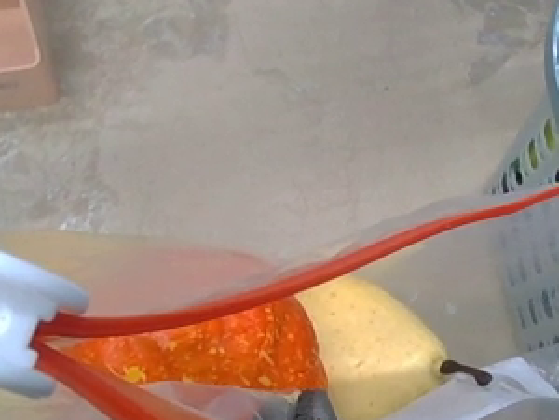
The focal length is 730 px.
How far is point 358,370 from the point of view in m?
0.24

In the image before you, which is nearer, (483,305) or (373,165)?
(483,305)

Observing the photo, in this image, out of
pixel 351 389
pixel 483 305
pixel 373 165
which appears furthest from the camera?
pixel 373 165

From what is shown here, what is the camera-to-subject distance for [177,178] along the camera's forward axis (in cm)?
41.4

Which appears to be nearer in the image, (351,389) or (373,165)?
(351,389)

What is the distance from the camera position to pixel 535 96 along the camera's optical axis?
44.5 centimetres

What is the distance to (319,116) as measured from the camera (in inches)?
16.98

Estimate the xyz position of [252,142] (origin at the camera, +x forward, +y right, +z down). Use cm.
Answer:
(42.3, -1.5, -3.7)

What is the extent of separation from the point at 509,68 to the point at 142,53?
0.727ft

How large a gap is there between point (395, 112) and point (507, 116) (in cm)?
7.0

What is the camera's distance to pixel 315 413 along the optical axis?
0.405 ft

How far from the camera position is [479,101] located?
44.1cm

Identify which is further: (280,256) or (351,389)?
(280,256)

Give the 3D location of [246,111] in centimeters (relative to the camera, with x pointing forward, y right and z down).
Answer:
(42.9, -1.8, -5.6)

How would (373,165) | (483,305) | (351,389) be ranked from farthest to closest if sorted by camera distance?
(373,165) > (483,305) > (351,389)

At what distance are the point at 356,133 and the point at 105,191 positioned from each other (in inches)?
5.76

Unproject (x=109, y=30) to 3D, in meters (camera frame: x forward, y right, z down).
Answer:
(0.439, -0.098, -0.102)

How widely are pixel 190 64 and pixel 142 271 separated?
0.13 m

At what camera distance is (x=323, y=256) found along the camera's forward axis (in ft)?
1.32

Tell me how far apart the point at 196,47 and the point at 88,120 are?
7.6cm

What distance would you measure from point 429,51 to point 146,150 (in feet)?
0.59

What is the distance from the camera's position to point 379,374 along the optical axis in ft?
0.80

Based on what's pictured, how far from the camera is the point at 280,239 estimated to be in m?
0.41
